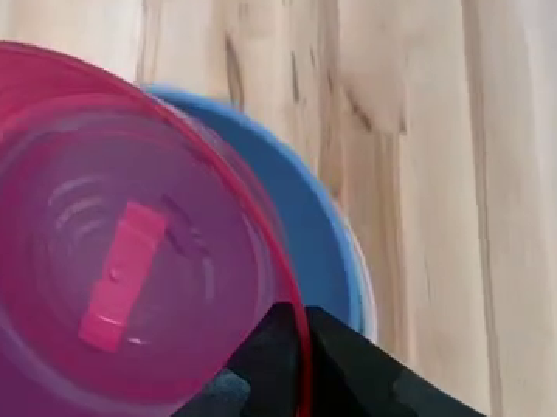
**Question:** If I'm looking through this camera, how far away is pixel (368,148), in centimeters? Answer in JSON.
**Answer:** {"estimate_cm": 33.2}

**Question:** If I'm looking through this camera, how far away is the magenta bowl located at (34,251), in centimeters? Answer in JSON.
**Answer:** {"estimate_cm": 14.0}

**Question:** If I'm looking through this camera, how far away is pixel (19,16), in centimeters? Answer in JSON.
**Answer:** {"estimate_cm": 33.3}

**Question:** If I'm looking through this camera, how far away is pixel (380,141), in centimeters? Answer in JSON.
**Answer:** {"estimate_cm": 33.4}

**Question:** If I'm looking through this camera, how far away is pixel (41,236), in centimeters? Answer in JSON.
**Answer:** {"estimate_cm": 14.0}

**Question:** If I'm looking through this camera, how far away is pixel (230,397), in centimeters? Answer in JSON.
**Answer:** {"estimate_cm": 6.4}

